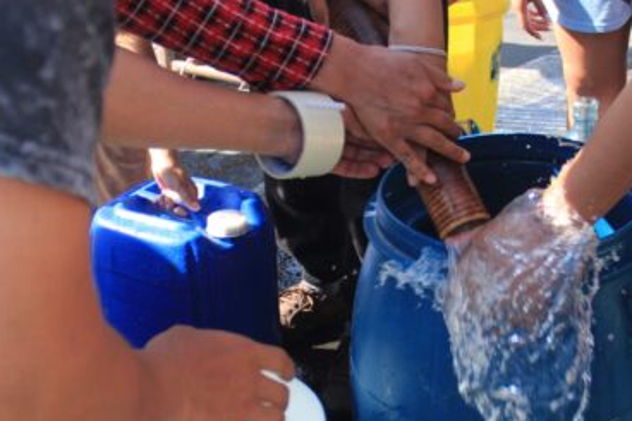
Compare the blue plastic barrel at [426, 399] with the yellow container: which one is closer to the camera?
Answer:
the blue plastic barrel
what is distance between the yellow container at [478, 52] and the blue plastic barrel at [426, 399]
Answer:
around 1.58 m
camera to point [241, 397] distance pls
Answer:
around 1.51 m
